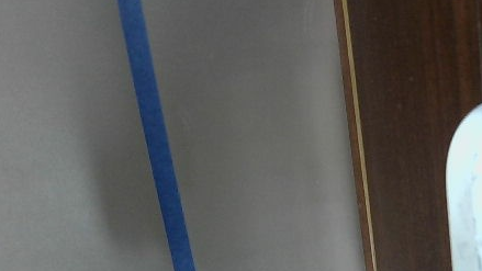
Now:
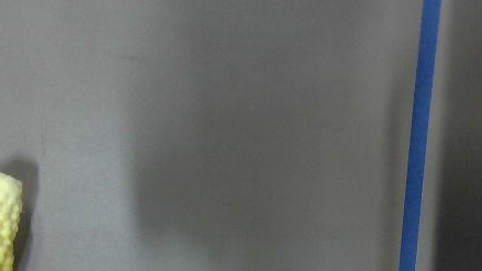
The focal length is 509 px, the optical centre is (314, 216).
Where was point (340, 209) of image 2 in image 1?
[91, 255]
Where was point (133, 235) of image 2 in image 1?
out of view
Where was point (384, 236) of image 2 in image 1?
out of view
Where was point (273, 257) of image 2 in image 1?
out of view
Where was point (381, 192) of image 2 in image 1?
[135, 227]
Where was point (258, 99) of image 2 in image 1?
out of view
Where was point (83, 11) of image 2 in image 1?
out of view
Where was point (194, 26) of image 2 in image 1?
out of view
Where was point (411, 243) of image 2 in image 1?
out of view
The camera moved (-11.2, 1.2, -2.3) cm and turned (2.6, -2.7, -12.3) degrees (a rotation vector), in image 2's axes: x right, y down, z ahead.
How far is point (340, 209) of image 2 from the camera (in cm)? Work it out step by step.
Match in image 1: (91, 255)
Lens distortion: small
Corrected for the turn = (91, 255) rotated by (-2.6, 2.7, 12.3) degrees = (113, 232)
Shift in x = 113 - 340 = -227 px
Pixels from centre = 113 - 314 = -201 px
Depth = (focal length * move right - pixels from centre * move ahead) / shift = (509 * (-11.2) - (-201) * (-2.3)) / (-227) = (-5700.8 - 462.3) / (-227) = -6163.1 / (-227) = 27.2 cm
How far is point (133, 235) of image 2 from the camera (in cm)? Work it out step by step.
Match in image 1: out of view, so can't triangulate
Estimated depth ≈ 24.8 cm
